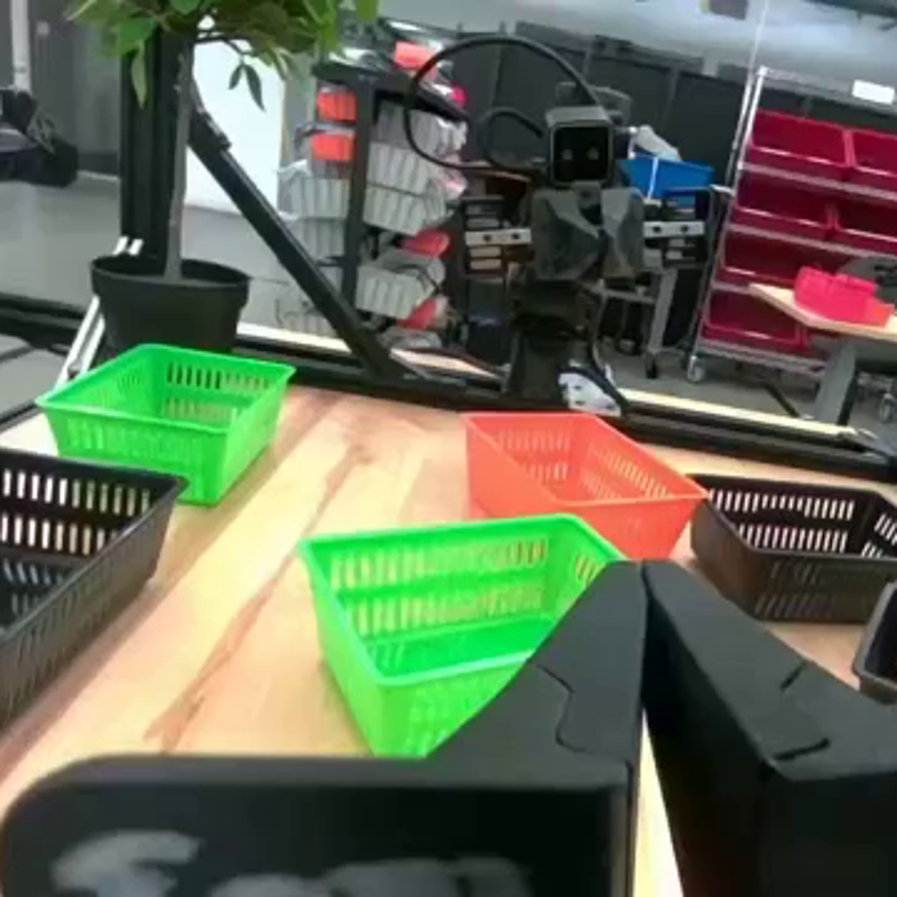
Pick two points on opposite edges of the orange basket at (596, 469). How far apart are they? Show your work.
True size ≈ 16.0 cm
Edges: (466, 444), (694, 509)
Apparent size = √((694 − 466)² + (509 − 444)²) = 237 px
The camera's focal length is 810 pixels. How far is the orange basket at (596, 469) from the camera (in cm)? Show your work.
Depth = focal length × true size ÷ apparent size = 810 × 16.0 ÷ 237 = 54.7 cm
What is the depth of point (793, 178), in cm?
394.5
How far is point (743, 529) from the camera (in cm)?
55.2
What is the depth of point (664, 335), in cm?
439.1
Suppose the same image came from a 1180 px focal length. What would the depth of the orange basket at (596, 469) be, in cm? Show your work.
Depth = focal length × true size ÷ apparent size = 1180 × 16.0 ÷ 237 = 79.7 cm
